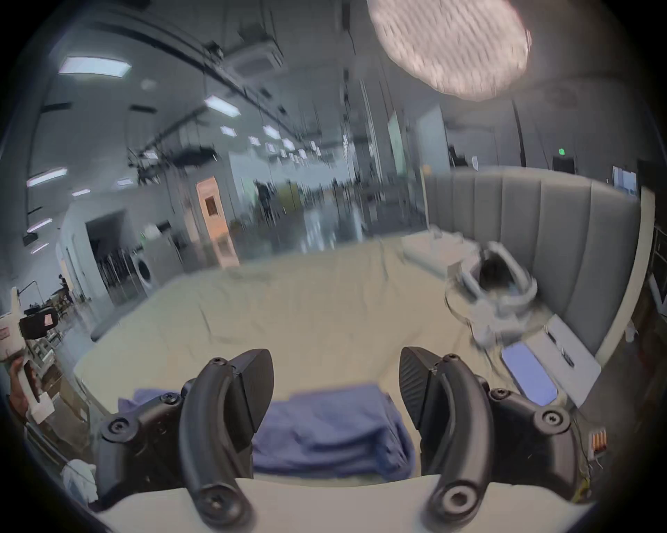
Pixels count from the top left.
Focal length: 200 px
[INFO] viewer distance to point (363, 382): 33 centimeters
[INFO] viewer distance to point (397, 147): 358 centimeters
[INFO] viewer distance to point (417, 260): 74 centimeters
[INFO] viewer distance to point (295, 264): 99 centimeters
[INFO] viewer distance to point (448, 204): 81 centimeters
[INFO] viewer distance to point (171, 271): 225 centimeters
